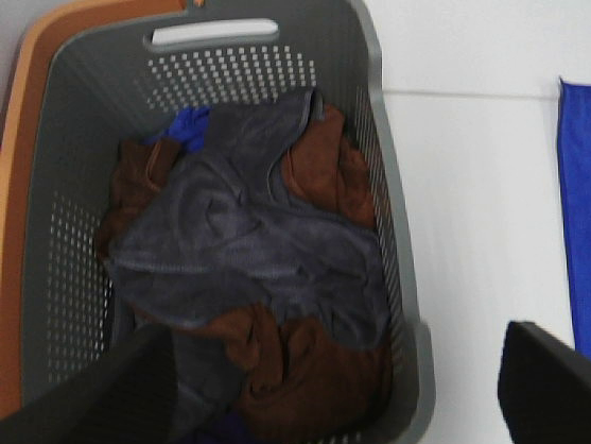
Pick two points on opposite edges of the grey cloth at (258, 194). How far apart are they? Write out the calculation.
Real size ≈ 19.8 cm
Endpoints: (246, 304), (269, 104)
Size in pixels = √((269 - 246)² + (304 - 104)²) = 201 px
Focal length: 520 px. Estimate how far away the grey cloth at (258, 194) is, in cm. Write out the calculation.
Distance = focal length × real size / size in pixels = 520 × 19.8 / 201 = 51.2 cm
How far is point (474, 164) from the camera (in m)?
0.563
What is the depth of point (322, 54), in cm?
47.1
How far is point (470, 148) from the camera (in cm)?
57.0
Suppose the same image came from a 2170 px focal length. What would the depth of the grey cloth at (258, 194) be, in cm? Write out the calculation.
Distance = focal length × real size / size in pixels = 2170 × 19.8 / 201 = 213.8 cm
